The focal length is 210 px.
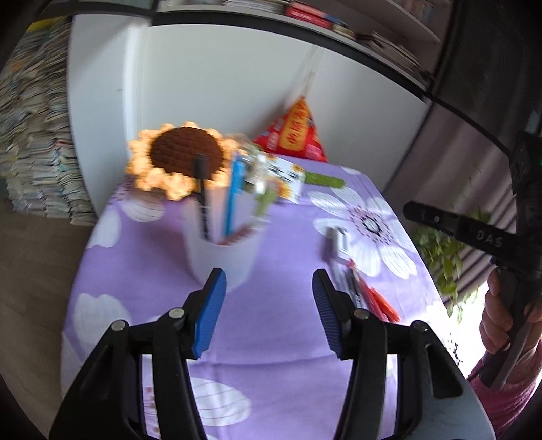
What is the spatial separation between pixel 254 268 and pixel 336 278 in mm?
116

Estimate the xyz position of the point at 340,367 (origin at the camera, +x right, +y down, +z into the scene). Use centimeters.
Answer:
(7.8, 16.5, 18.2)

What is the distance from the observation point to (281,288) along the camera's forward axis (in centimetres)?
24.2

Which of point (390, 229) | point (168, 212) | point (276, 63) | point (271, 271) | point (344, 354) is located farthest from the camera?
point (276, 63)

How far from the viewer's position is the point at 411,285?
292 millimetres

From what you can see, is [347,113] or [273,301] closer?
[273,301]

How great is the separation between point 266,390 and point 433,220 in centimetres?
21.7

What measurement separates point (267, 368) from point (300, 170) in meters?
0.339

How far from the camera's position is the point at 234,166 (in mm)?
189

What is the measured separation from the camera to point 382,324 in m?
0.064

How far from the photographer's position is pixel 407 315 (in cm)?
24.6

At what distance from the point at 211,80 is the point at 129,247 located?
0.504m

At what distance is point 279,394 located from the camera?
15.2cm

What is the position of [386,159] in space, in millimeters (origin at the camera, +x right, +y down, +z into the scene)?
(498, -267, 784)

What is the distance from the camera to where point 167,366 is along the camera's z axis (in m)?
0.046

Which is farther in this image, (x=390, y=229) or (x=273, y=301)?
(x=390, y=229)

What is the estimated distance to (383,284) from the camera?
0.929ft

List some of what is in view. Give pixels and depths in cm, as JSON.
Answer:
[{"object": "white eraser-like block", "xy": [338, 242], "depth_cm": 29.9}, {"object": "sunflower", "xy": [184, 158], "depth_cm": 27.8}, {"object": "table", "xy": [278, 338], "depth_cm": 19.7}, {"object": "loose pens", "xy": [367, 294], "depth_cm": 25.7}, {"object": "white pen cup", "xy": [225, 252], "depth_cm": 16.6}, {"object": "black pen", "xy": [203, 200], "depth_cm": 18.1}]
